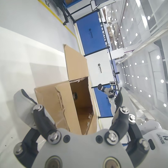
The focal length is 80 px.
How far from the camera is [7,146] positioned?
0.17m

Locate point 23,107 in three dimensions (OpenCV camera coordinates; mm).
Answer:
(-61, 24, 73)

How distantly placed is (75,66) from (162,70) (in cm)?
628.9

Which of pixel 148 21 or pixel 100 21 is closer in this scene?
pixel 100 21

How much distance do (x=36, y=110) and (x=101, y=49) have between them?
11.053 ft

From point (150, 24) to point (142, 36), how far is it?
0.82 metres

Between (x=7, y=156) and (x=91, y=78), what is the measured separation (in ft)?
10.53

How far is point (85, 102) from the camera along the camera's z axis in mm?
556

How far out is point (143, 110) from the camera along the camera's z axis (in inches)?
218.55

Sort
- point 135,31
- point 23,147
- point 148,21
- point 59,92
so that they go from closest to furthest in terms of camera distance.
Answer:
point 23,147 < point 59,92 < point 148,21 < point 135,31

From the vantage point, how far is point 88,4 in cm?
236.9

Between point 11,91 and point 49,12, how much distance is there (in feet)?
7.50

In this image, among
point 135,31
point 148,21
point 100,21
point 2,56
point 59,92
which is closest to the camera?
point 59,92

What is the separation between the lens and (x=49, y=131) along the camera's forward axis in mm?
62

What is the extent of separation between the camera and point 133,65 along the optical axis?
6.83 meters

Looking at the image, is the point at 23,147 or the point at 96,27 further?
the point at 96,27

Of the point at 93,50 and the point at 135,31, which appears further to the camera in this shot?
the point at 135,31

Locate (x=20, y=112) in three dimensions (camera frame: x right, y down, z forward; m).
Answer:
(-0.063, 0.028, 0.072)

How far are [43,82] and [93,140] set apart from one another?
358 mm

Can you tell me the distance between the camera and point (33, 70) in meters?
0.32

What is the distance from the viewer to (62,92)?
152 mm

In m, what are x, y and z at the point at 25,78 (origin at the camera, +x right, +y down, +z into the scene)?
(-0.216, -0.019, 0.276)

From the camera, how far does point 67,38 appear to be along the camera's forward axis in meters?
2.35
